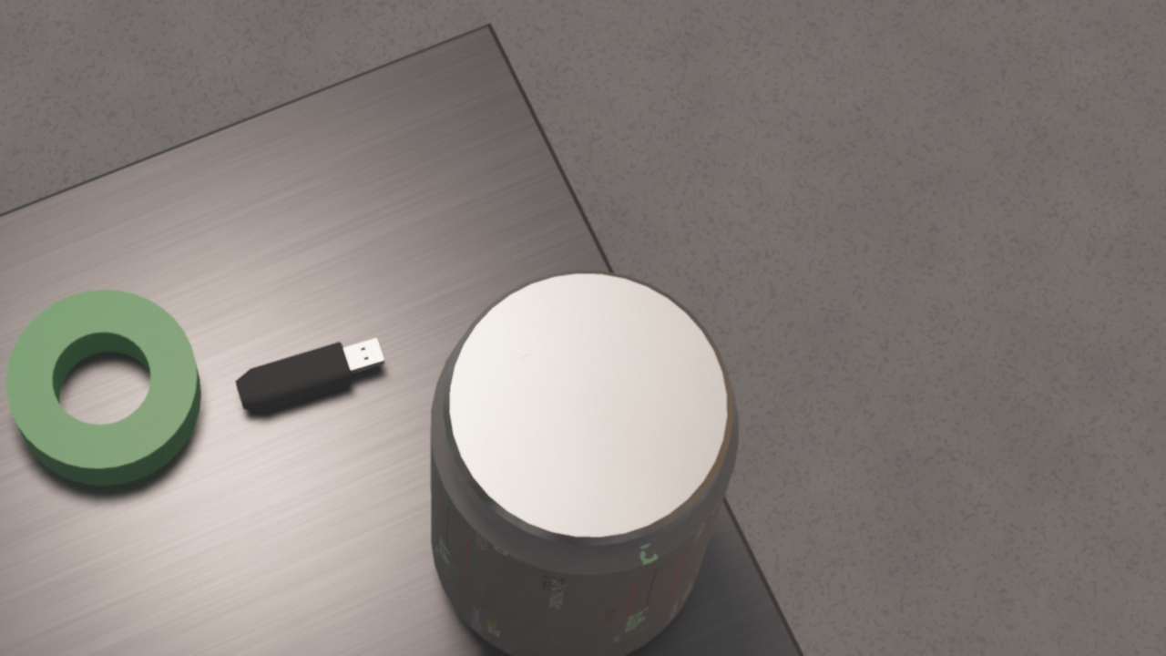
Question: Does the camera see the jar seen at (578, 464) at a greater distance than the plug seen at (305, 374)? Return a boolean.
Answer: false

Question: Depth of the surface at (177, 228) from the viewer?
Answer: 93.2cm

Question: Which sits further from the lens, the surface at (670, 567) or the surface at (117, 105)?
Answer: the surface at (117, 105)

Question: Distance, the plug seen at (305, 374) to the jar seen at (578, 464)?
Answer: 16.7cm

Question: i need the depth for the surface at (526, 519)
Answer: 75.8cm

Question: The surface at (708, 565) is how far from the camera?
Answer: 90.0cm

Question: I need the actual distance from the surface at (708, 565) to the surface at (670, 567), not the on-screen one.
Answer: 10.4cm

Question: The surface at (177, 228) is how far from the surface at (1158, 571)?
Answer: 94.6cm

